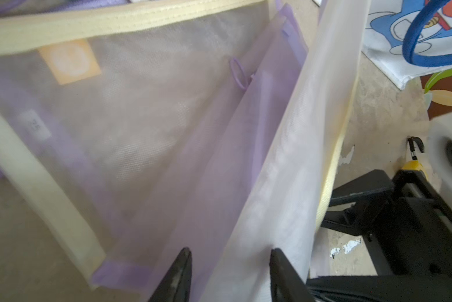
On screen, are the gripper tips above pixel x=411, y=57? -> no
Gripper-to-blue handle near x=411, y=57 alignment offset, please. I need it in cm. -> 25.3 centimeters right, 7.2 centimeters up
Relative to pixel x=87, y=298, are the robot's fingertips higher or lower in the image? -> higher
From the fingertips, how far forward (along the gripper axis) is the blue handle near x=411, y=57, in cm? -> 23.6 centimeters
